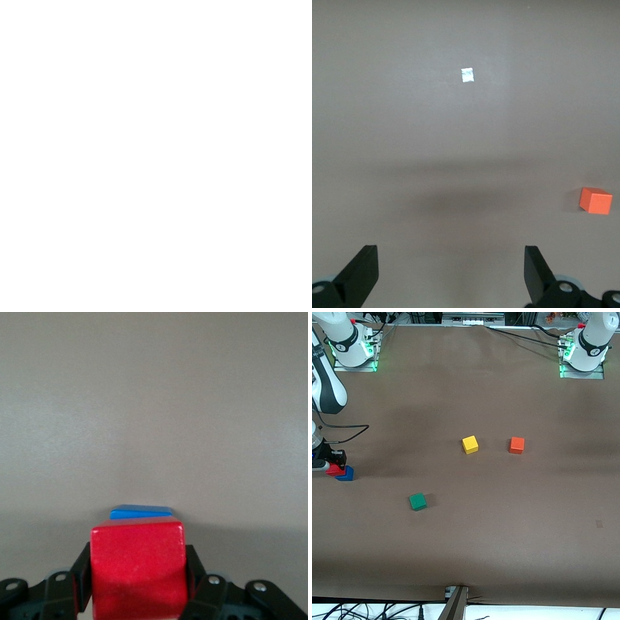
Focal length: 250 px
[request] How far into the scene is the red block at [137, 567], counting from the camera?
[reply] 135 mm
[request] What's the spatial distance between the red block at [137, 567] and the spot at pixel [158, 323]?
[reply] 230 mm
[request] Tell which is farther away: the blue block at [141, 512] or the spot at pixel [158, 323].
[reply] The spot at pixel [158, 323]
